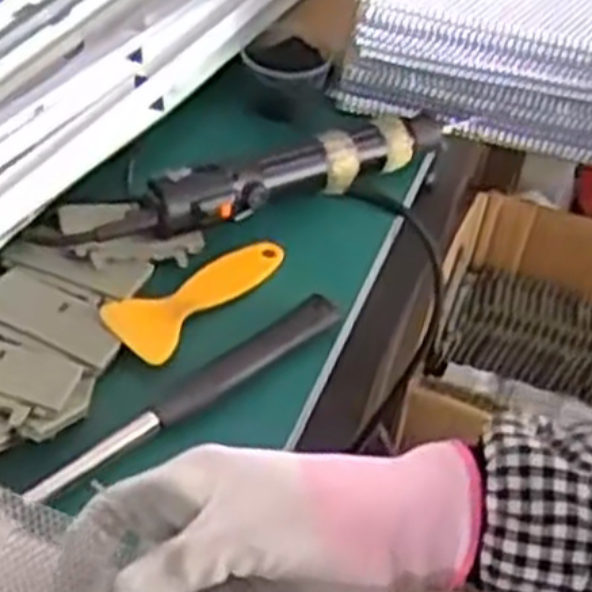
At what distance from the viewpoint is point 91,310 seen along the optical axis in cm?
61.3

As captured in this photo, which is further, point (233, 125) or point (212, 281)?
point (233, 125)

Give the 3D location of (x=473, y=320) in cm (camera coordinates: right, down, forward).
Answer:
(15.0, 2.1, 91.6)

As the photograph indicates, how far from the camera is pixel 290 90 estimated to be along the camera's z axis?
75.5 cm

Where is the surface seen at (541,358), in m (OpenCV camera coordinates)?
(0.200, 0.051, 0.890)

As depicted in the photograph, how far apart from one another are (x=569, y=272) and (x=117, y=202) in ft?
1.357

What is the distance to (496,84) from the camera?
727mm

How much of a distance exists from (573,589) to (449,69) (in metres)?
0.395

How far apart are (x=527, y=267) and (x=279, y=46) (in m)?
0.297

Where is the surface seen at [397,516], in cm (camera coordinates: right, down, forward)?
(4.1, 9.1, 44.0)

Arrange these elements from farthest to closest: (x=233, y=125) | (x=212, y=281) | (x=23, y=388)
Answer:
1. (x=233, y=125)
2. (x=212, y=281)
3. (x=23, y=388)

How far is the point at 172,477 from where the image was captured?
1.492 feet

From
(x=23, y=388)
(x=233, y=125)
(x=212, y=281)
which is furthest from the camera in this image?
(x=233, y=125)

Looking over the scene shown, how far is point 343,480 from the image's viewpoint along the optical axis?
450 mm

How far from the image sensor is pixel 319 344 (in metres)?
0.610

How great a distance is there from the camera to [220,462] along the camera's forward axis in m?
0.456

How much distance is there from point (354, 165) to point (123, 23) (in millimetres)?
179

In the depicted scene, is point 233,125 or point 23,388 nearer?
point 23,388

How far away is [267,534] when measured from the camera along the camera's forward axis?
0.431 m

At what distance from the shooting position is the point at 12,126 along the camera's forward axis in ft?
2.063

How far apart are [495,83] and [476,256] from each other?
246mm

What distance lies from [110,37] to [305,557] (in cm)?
39.8
